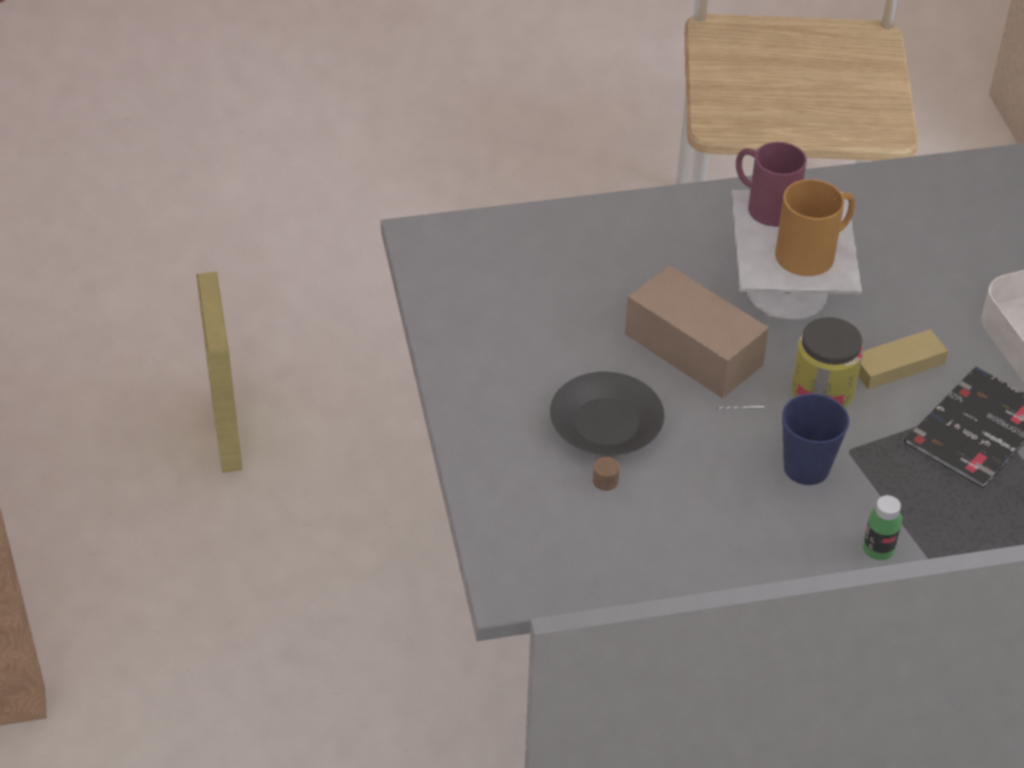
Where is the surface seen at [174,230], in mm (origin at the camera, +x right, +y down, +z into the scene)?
(-719, -327, 4353)

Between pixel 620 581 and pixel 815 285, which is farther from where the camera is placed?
pixel 815 285

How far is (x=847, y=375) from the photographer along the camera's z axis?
9.217 feet

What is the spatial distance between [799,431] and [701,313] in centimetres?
23.0

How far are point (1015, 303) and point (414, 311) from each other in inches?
34.96

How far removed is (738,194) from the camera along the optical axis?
9.900ft

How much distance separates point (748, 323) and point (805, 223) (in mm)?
162

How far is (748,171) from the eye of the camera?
4.524 m

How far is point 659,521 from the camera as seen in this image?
8.929 ft

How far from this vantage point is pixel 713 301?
2904mm

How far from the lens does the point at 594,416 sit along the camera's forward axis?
2.846 m

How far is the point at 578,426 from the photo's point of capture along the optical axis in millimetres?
2832

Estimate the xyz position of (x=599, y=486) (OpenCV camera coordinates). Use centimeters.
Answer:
(11.8, 13.8, 275.4)

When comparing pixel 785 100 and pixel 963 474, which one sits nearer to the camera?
pixel 963 474

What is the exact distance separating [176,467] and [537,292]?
1.138 m

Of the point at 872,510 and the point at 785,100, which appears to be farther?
the point at 785,100

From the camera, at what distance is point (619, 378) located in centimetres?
287.7

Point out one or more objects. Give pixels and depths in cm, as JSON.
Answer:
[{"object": "jar", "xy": [828, 360], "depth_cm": 278.7}, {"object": "book", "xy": [973, 427], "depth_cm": 283.7}]
